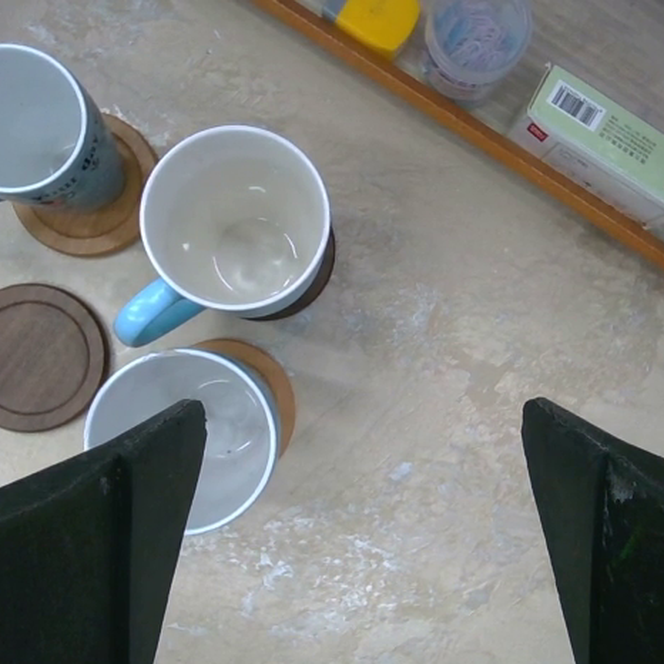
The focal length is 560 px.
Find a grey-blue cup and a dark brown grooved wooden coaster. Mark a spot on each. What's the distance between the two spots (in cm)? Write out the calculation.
Grey-blue cup: at (20, 134), depth ≈ 30.1 cm
Dark brown grooved wooden coaster: at (30, 349), depth ≈ 33.5 cm
Offset across the image ≈ 11.8 cm
Depth offset = 33.5 − 30.1 = 3.4 cm
Distance = √(offset across the image² + depth offset²) = √(11.8² + 3.4²) = 12.3 cm
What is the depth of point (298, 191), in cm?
27.8
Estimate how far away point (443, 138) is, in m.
0.37
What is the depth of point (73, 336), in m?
0.34
